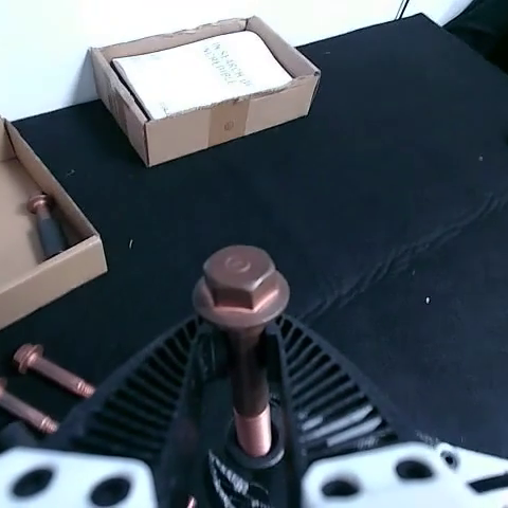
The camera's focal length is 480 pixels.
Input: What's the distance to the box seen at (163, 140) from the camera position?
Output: I'd say 41.5 centimeters.
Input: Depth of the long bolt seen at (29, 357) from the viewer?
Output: 30.9 centimeters from the camera.
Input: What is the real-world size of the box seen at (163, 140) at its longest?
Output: About 20.2 centimeters.
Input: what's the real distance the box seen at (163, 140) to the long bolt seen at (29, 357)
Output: Somewhere around 20.6 centimeters.
